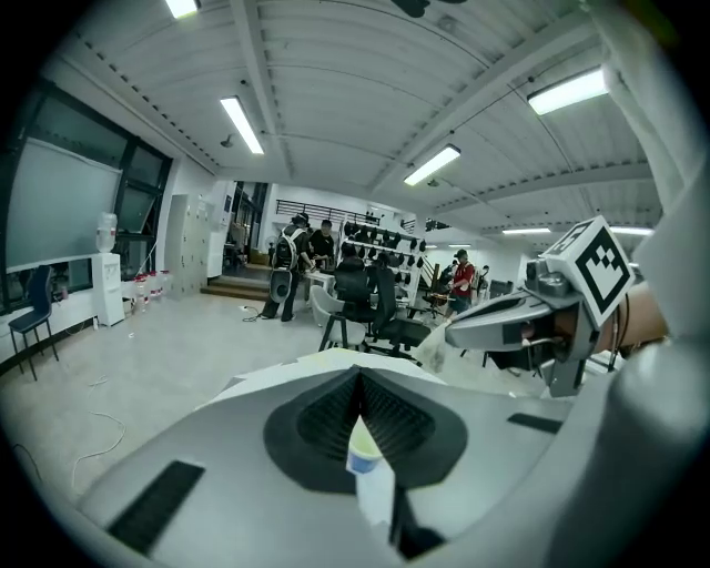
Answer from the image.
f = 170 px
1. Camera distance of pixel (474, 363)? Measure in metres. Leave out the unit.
1.856
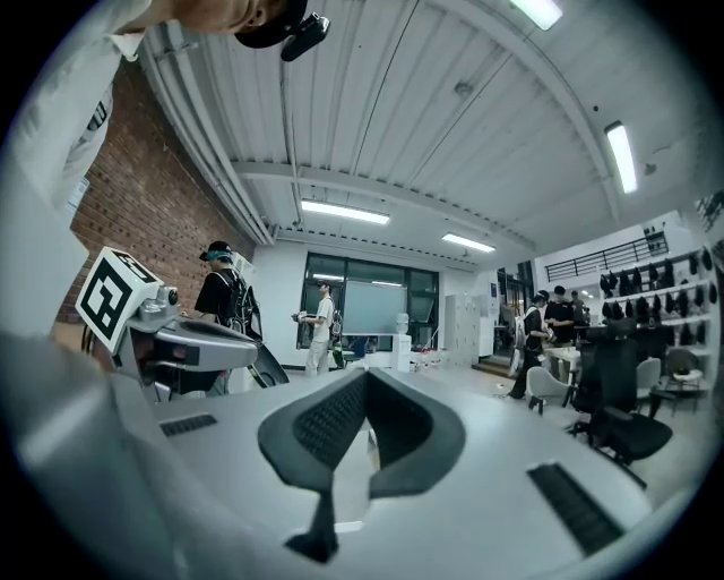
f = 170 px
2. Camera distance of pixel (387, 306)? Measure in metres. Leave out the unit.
4.207
